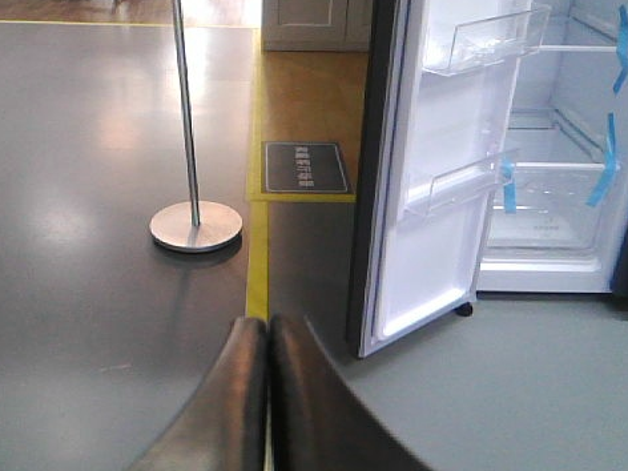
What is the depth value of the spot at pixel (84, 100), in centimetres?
I'd estimate 293 centimetres.
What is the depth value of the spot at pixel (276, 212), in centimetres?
I'd estimate 208 centimetres.
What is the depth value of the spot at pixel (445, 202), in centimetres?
I'd estimate 133 centimetres.
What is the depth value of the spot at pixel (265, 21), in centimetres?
I'd estimate 382 centimetres.
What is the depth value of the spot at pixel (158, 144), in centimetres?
I'd estimate 252 centimetres.
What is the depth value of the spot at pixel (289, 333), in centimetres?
I'd estimate 11 centimetres.
